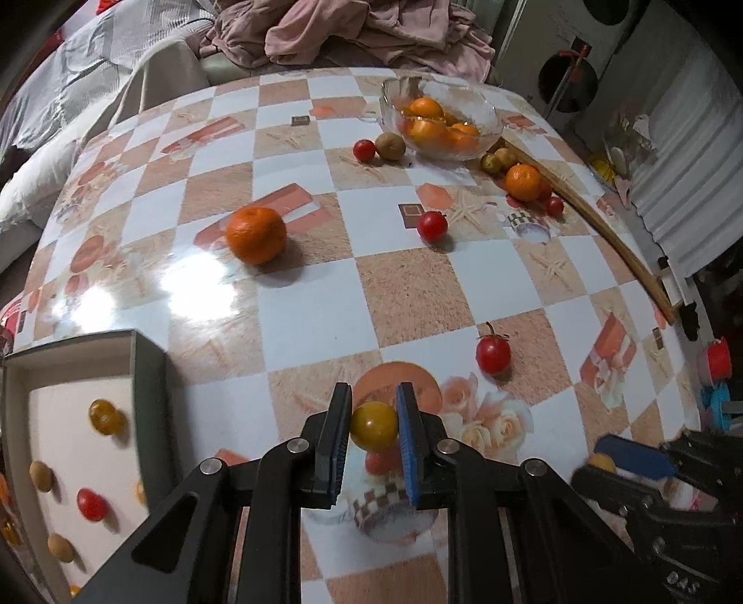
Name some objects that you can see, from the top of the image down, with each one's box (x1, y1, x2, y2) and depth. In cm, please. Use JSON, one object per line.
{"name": "clear glass bowl", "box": [380, 76, 503, 161], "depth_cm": 21.9}
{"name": "orange tangerine", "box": [410, 97, 444, 118], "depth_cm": 23.8}
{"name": "orange tangerine", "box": [407, 119, 447, 146], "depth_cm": 21.3}
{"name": "red cherry tomato", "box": [353, 139, 376, 163], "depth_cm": 21.6}
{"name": "orange tangerine", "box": [505, 164, 542, 203], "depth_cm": 21.7}
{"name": "red cherry tomato", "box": [538, 177, 553, 203], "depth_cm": 23.2}
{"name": "red cherry tomato", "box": [546, 197, 564, 217], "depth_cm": 22.9}
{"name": "red cherry tomato", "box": [417, 211, 448, 243], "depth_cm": 18.8}
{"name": "red cherry tomato", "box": [476, 323, 511, 375], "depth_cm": 15.5}
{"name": "red cherry tomato", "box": [365, 443, 402, 476], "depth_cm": 14.2}

